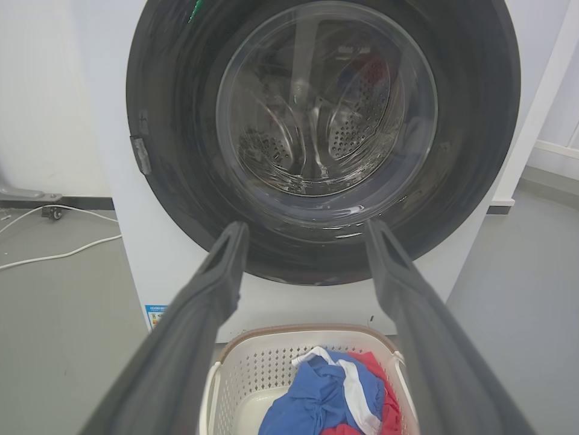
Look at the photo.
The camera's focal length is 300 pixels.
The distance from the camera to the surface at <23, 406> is 54.9 centimeters.
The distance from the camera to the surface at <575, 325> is 70.3 centimeters.
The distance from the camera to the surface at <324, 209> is 49.7 centimeters.
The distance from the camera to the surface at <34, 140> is 97.2 centimeters.
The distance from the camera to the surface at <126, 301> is 76.4 centimeters.
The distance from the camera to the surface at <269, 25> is 34.5 centimeters.
